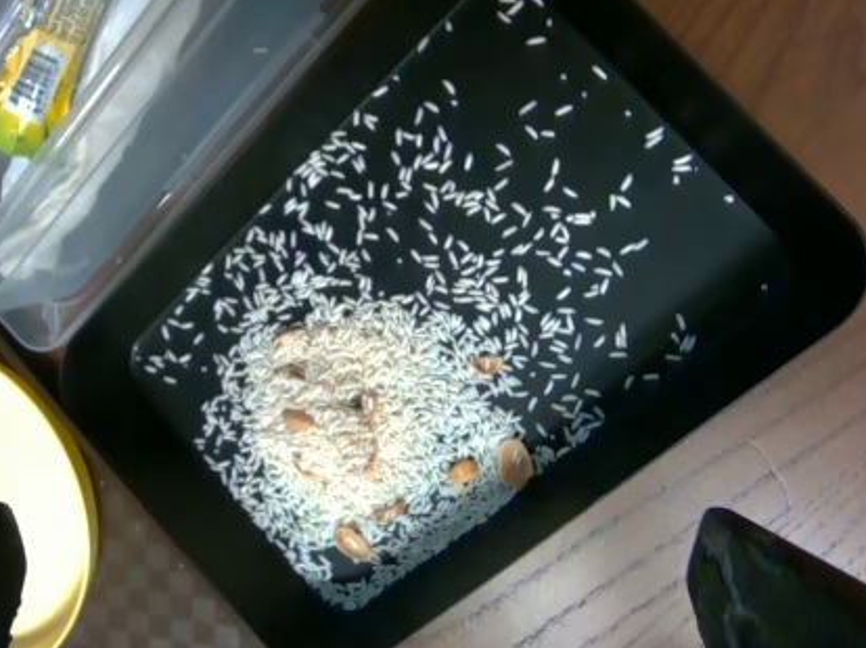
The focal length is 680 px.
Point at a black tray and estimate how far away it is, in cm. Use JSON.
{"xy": [810, 266], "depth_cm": 24.3}
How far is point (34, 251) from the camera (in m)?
0.287
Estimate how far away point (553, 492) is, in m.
0.276
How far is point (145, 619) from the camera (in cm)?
34.6
